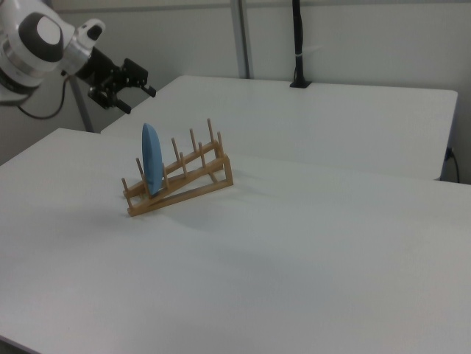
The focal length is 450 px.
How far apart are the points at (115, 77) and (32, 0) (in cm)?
21.7
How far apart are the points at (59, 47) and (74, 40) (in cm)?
8.8
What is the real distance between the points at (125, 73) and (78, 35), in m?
0.134
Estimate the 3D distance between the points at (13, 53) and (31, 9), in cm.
10.5
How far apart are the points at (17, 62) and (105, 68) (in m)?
0.198
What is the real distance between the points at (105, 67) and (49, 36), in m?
0.160
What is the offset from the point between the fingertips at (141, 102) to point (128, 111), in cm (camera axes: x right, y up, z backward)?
-3.6, -2.1, -1.5
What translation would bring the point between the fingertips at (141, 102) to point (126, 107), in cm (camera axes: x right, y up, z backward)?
-4.1, -1.0, -1.4
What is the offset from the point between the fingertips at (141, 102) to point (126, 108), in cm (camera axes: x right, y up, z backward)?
-4.0, -1.4, -1.2
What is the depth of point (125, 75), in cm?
101.6
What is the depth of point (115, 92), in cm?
103.8
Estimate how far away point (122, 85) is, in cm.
101.3
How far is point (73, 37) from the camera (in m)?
0.913
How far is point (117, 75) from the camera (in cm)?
99.6
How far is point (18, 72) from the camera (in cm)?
82.4
